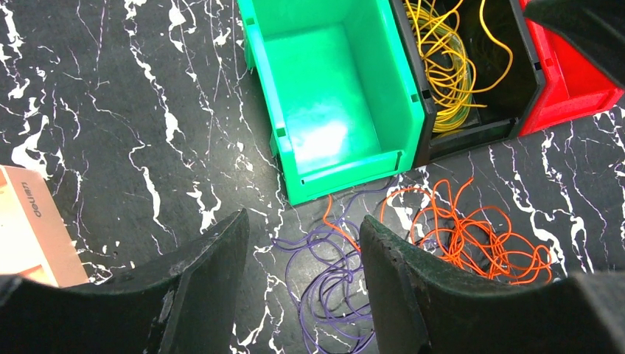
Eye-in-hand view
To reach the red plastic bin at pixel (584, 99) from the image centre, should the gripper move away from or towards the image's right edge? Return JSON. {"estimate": "towards"}
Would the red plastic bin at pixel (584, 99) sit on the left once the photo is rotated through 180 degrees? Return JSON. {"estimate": "yes"}
